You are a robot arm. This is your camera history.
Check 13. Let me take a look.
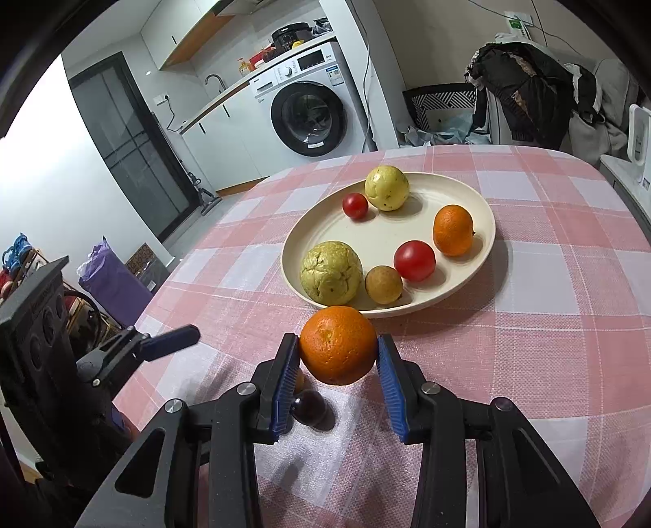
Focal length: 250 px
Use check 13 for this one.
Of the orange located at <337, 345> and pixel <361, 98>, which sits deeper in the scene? pixel <361, 98>
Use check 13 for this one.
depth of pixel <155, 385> ~0.207 metres
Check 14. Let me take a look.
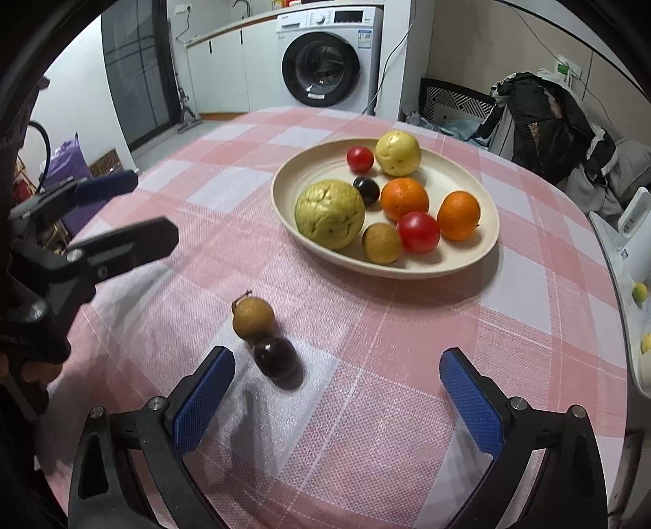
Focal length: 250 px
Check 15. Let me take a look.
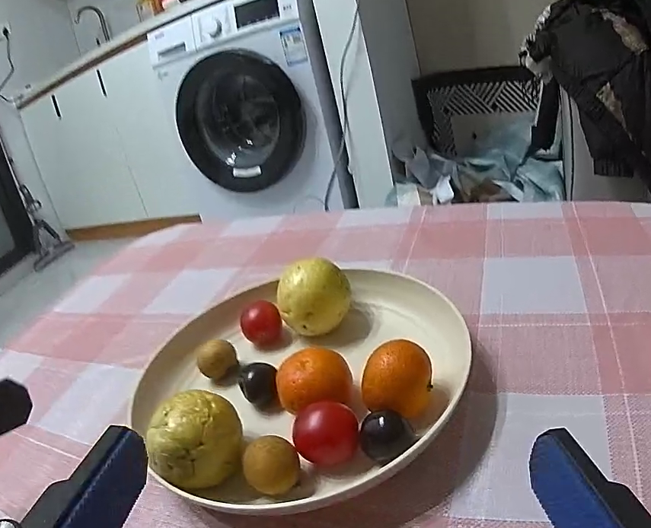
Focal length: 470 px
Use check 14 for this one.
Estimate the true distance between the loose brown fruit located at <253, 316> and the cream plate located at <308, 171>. ~0.168 metres
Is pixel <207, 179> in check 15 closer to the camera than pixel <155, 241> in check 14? no
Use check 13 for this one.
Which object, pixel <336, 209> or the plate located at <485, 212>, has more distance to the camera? pixel <336, 209>
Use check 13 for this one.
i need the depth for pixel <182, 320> ~0.269 metres
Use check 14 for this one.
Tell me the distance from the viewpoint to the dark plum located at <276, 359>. ~0.115 metres
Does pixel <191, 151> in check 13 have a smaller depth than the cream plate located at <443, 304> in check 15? no
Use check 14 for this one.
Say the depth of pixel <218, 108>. ~1.545 metres
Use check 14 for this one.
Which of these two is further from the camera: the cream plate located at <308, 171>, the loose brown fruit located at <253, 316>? the cream plate
